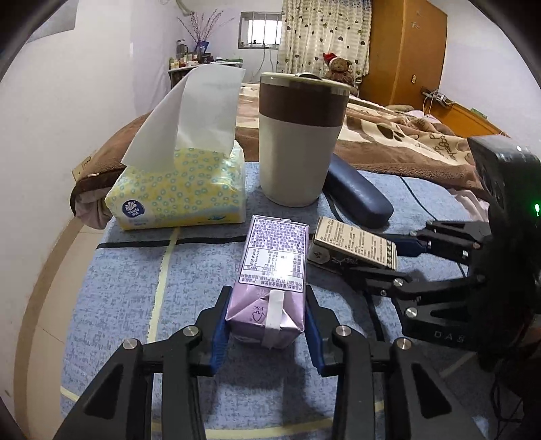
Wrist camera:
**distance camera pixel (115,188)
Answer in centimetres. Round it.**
Close to 15 centimetres.

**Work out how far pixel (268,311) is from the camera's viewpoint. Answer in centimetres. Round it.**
Depth: 9 centimetres.

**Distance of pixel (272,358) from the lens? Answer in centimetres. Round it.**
12 centimetres from the camera.

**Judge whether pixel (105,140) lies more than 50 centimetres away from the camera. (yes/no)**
yes

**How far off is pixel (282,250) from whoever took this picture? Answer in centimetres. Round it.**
11 centimetres, roughly.

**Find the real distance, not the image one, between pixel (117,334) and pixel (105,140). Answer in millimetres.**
1420 millimetres

